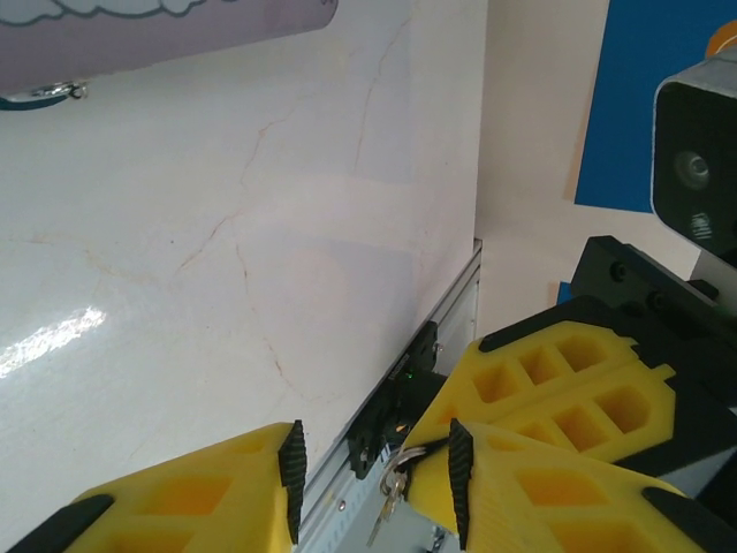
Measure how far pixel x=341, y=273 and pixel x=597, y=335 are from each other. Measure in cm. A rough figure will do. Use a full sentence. From pixel x=341, y=273 to pixel x=597, y=335 it is 24 centimeters.
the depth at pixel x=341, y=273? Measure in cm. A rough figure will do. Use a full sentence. Pixel x=341, y=273 has a depth from the camera of 34 centimeters.
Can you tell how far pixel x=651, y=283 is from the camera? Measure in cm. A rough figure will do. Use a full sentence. The image puts pixel x=651, y=283 at a depth of 13 centimeters.
